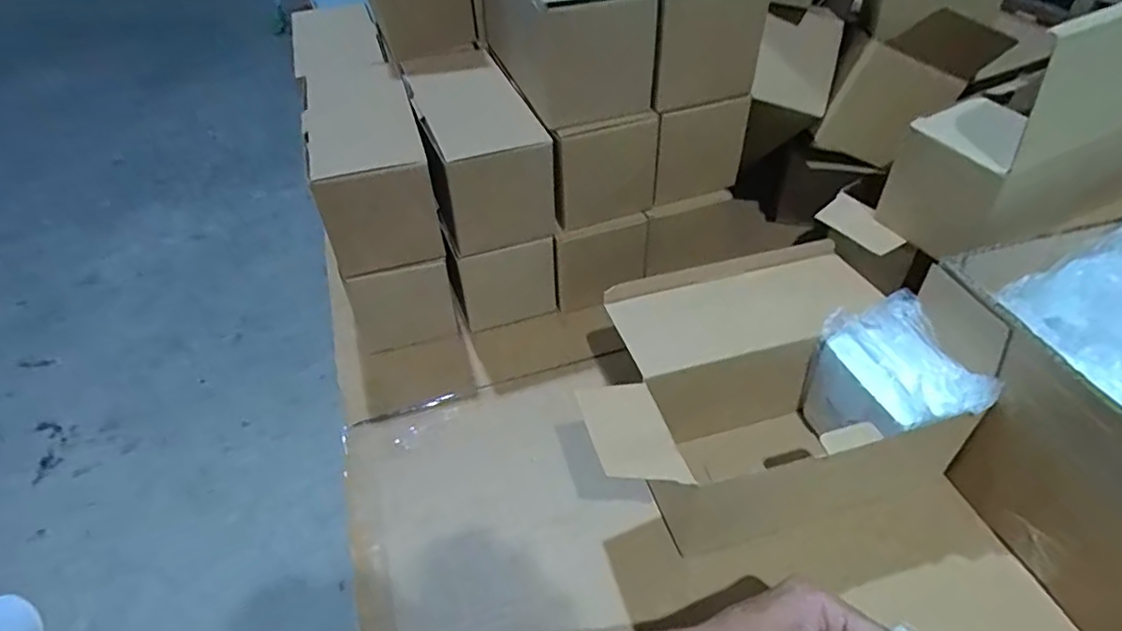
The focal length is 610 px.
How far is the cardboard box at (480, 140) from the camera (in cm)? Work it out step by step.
Edge pixels: (462, 51), (516, 244)
Physical span: about 19.3 cm
Apparent span = sqrt((516 - 462)^2 + (244 - 51)^2) = 200 px
Depth = focal length * physical span / apparent span = 610 * 19.3 / 200 = 58.9 cm
